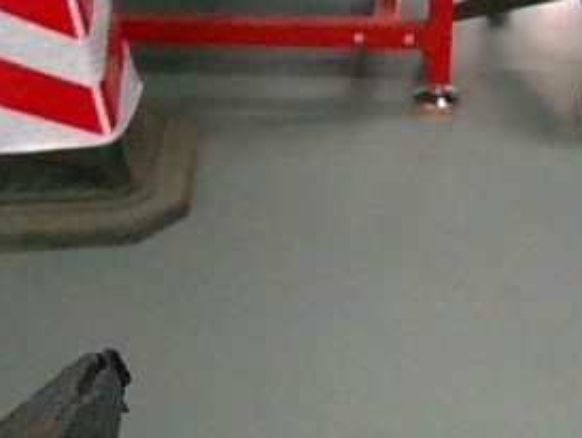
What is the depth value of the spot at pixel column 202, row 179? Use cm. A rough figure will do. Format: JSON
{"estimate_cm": 127}

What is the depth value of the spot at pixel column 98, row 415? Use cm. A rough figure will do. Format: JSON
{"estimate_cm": 10}

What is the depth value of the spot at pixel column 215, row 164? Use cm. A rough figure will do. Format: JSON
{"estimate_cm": 130}

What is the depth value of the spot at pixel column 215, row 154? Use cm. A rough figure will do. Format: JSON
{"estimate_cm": 133}

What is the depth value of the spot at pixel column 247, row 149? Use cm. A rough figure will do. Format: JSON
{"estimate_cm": 133}

